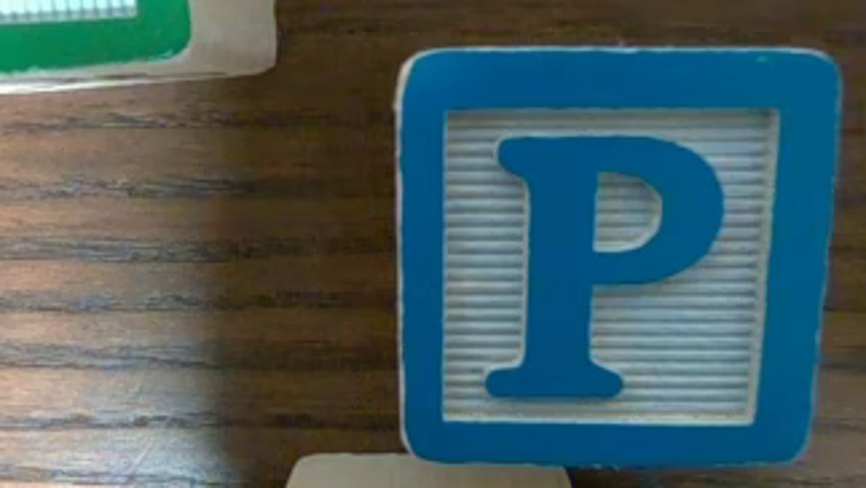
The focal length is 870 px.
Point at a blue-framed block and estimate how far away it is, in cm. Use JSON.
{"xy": [701, 315], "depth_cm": 6.2}
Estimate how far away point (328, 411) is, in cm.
9.7
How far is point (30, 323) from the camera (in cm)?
9.7
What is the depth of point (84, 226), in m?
0.09
